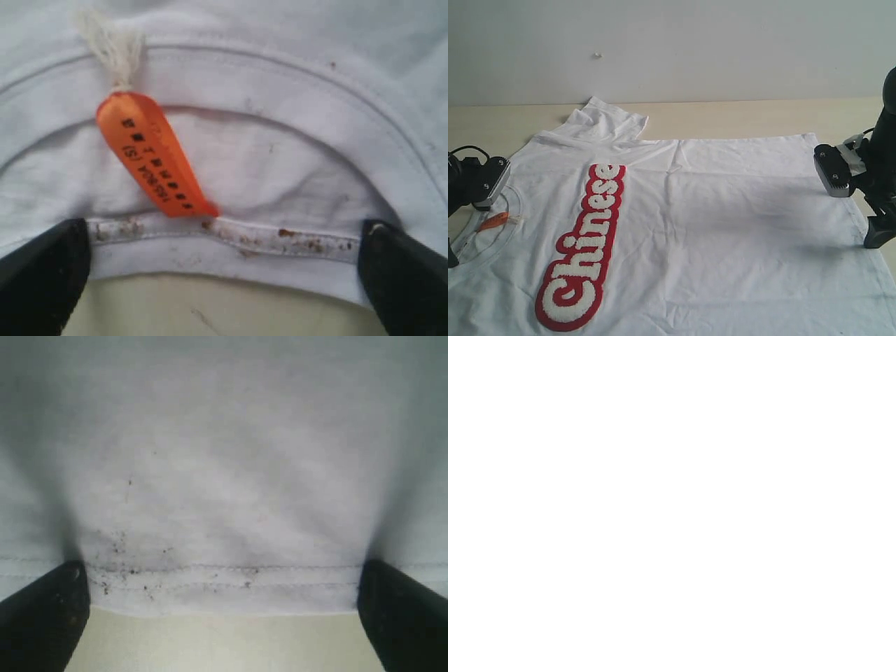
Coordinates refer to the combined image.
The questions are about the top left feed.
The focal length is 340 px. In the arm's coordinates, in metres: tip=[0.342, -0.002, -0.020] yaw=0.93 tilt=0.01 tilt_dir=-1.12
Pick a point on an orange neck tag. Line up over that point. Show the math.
Orange neck tag: pixel (154, 157)
Going straight down, the gripper lands at: (227, 244)
Offset right in the picture ~ -0.021 m
Offset up in the picture ~ 0.035 m
Picture right, in the arm's axes = (cos(yaw), sin(yaw)) = (cos(0.93), sin(0.93)) = (0.598, 0.802)
Picture up, in the arm's axes = (-sin(yaw), cos(yaw)) = (-0.802, 0.598)
Move = offset right * picture right + offset up * picture up = -0.021 * (0.598, 0.802) + 0.035 * (-0.802, 0.598) = (-0.041, 0.004) m
Goal = tip + move = (0.342, -0.002) + (-0.041, 0.004) = (0.301, 0.002) m
Distance to move = sqrt((-0.041)**2 + 0.004**2) = 0.041 m
Lined up before moving (within 0.02 m)? 0.041 >= 0.02, so no
